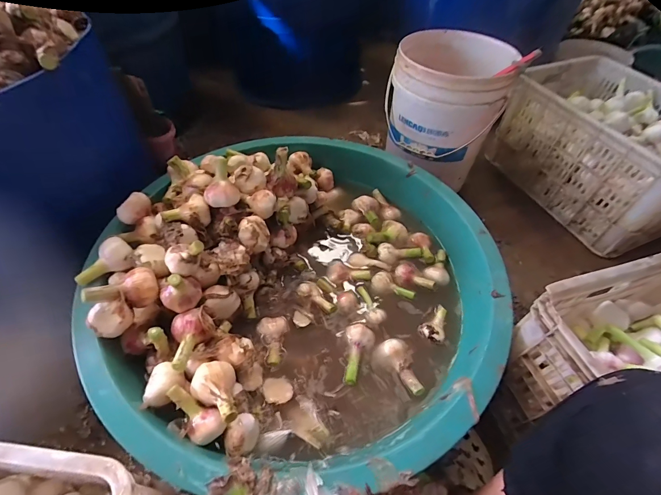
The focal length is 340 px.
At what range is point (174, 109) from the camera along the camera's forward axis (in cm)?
119.6

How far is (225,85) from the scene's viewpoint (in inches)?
62.33

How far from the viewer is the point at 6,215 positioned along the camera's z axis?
1.996 feet

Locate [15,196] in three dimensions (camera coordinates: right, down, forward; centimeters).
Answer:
(-56.1, -9.2, 59.9)

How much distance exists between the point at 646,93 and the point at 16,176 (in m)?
1.649

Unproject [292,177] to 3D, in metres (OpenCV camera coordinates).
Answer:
(-0.080, -0.146, 0.698)

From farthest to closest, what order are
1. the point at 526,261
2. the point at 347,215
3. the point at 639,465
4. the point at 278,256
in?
1. the point at 526,261
2. the point at 347,215
3. the point at 278,256
4. the point at 639,465

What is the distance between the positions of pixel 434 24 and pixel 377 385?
1248mm

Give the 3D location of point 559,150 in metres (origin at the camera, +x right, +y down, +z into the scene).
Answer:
(0.698, -0.297, 1.023)

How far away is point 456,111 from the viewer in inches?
34.36

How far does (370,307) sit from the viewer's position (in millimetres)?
662

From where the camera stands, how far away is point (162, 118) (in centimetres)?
103.5

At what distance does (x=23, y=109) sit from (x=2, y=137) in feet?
0.189

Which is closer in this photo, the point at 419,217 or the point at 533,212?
the point at 419,217

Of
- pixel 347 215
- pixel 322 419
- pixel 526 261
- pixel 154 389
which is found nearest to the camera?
pixel 154 389

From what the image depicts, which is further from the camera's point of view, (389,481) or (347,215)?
(347,215)

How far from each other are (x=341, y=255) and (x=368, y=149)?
0.315m

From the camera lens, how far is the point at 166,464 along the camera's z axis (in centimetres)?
41.9

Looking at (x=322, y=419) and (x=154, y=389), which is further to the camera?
(x=322, y=419)

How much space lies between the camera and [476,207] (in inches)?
46.38

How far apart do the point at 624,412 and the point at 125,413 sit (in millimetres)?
562

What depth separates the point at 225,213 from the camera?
62.1 cm

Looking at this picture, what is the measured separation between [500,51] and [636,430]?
3.189ft
